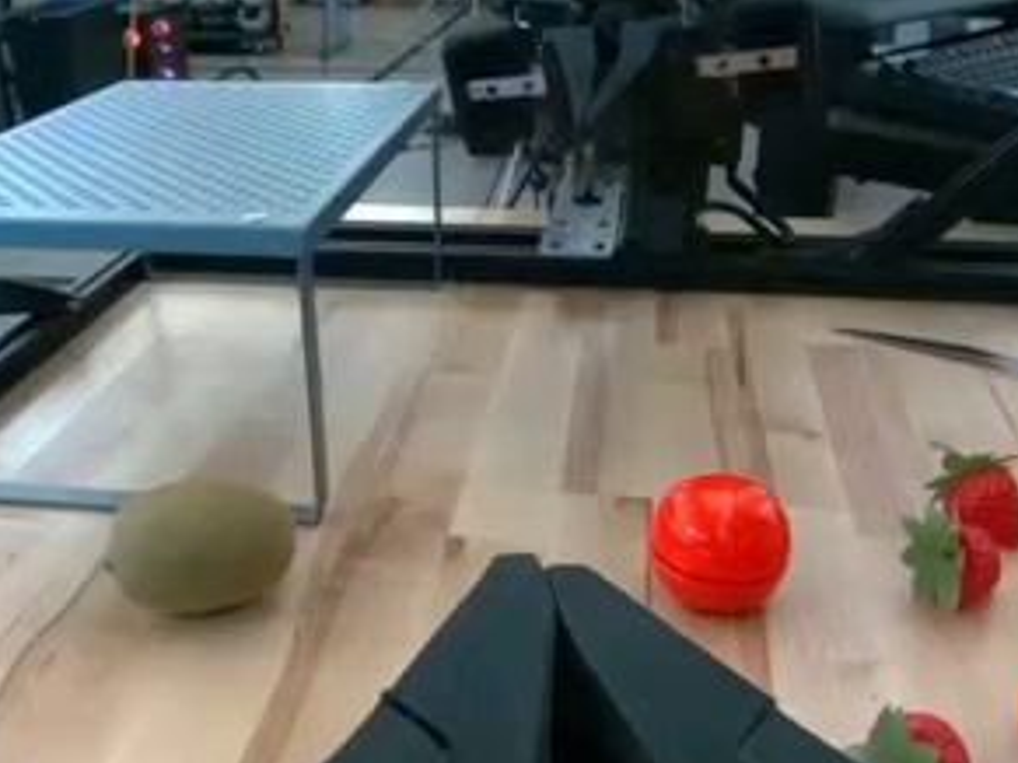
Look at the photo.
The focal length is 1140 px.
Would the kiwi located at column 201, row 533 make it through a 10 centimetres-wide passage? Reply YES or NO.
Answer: YES
